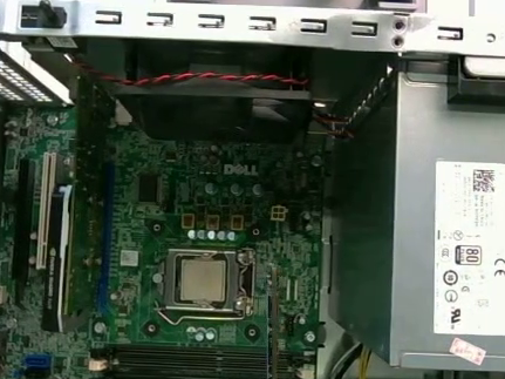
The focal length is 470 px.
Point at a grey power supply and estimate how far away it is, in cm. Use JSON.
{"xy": [455, 243], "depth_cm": 20.9}
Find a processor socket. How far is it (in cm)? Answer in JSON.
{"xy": [210, 279], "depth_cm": 34.3}
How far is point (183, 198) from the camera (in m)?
0.350
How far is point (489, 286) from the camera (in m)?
0.207
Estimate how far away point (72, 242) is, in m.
0.279
